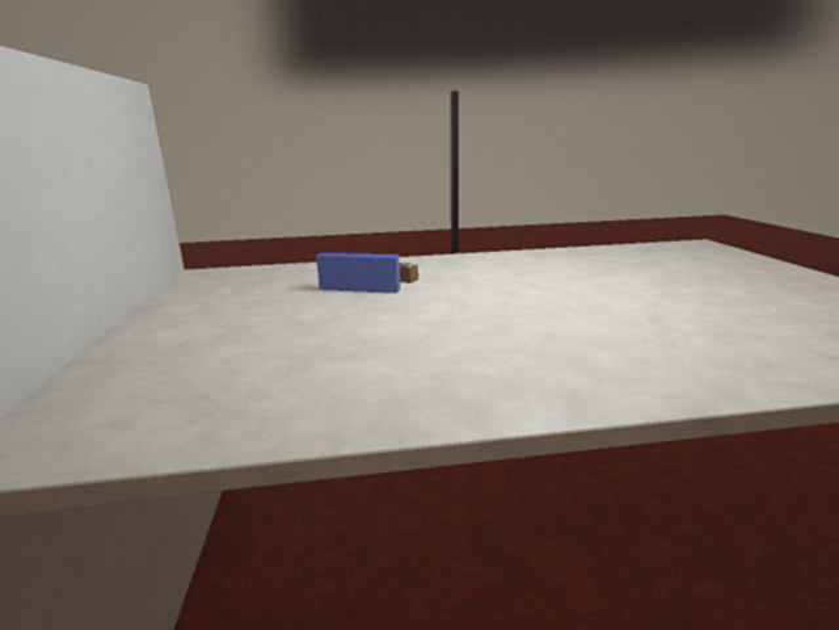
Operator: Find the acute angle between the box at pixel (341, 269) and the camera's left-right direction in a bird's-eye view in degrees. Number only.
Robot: 13
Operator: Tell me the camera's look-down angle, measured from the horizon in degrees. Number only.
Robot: 20
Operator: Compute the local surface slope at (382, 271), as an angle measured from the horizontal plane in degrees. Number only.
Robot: 90
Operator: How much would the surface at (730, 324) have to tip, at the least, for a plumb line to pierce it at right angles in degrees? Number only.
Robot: 0
